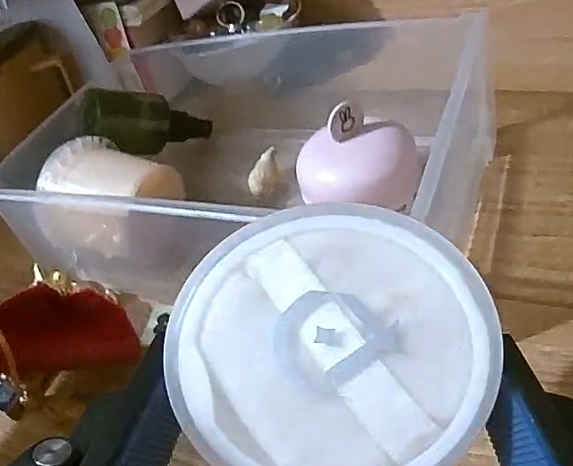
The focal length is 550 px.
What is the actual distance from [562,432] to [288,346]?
51mm

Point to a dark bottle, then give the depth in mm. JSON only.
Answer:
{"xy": [140, 122], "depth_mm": 337}

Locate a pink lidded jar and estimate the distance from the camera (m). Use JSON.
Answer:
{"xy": [356, 162], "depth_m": 0.250}

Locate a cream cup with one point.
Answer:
[103,181]

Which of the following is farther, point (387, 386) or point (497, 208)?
point (497, 208)

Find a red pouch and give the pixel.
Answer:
(57,329)

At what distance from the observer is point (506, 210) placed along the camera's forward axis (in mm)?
257

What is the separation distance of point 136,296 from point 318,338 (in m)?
0.205

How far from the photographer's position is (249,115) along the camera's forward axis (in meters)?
0.369

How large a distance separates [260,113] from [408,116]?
0.104m

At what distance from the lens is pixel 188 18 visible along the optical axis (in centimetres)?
40.0

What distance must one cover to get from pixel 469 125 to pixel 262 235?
0.460 ft

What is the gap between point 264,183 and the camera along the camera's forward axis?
0.313 m

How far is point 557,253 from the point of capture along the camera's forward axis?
0.227 meters

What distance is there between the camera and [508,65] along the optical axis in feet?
1.169

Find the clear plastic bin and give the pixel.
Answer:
(463, 118)

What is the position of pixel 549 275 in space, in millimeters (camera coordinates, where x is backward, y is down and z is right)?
(-220, 20, 115)

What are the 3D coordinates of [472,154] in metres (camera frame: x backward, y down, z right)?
(-0.233, -0.035, 0.083)

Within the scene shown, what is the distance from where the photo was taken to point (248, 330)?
0.103 meters

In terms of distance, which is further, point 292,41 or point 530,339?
point 292,41

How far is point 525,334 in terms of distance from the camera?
204 millimetres

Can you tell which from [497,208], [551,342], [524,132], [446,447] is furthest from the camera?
[524,132]
